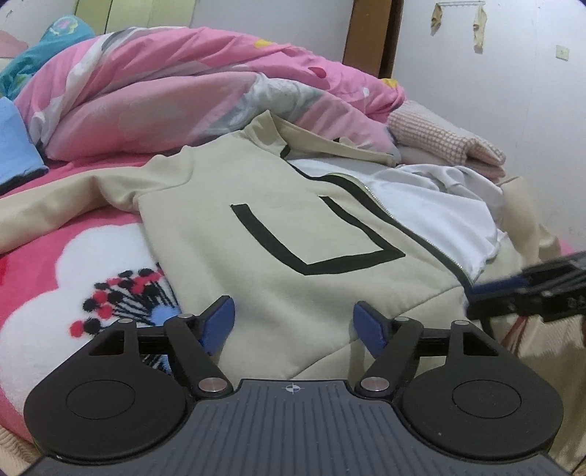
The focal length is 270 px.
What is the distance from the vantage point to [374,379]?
0.07m

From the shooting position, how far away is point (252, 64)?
1.508 ft

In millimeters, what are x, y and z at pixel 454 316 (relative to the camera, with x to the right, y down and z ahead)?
(128, 60, 193)

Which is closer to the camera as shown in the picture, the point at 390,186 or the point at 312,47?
the point at 390,186

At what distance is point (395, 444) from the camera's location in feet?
0.14

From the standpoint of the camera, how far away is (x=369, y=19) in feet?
6.08

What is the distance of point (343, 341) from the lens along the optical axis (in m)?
0.15

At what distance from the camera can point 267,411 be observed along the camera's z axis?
0.177 ft

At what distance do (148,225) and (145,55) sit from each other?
36.6 centimetres

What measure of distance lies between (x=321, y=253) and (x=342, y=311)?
0.06 m

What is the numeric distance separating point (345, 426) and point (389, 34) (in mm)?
2601

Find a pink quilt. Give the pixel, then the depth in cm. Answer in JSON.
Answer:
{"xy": [176, 95], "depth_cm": 37.9}

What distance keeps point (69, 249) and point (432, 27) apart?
234.6cm

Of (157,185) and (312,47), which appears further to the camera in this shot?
(312,47)

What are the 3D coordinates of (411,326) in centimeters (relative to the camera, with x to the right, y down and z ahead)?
(4.4, 3.2, 9.6)

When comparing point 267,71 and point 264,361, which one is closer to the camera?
point 264,361

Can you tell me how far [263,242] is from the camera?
214 millimetres

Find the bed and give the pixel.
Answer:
(47, 271)

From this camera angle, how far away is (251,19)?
74.03 inches
